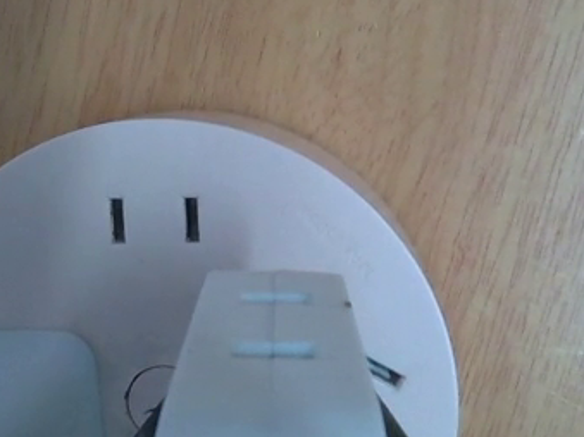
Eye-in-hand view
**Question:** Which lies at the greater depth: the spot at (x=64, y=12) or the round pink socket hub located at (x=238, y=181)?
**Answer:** The farther one is the spot at (x=64, y=12).

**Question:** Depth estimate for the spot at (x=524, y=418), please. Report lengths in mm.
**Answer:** It's 145 millimetres away.

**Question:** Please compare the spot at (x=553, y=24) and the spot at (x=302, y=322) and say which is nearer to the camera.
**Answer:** The spot at (x=302, y=322) is closer.

